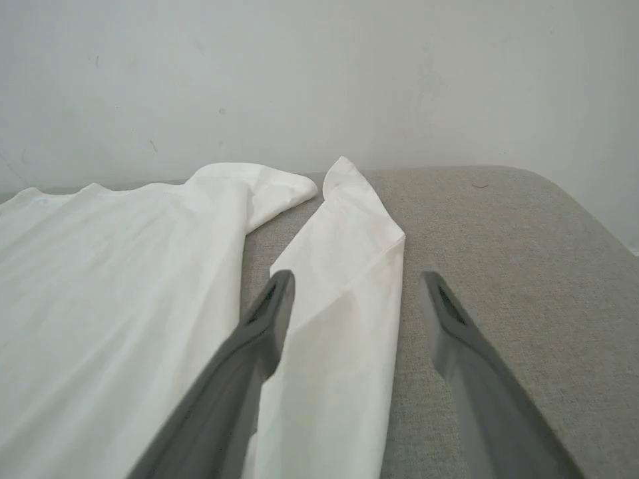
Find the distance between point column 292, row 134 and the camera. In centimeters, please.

The camera is 51.7 cm from point column 292, row 134.

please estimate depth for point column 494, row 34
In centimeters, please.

40.1 cm or so.

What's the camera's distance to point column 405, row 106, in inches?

Approximately 18.7 in.

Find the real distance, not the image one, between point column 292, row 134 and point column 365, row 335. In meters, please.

approx 0.395 m

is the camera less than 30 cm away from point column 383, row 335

yes

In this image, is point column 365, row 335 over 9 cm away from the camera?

yes

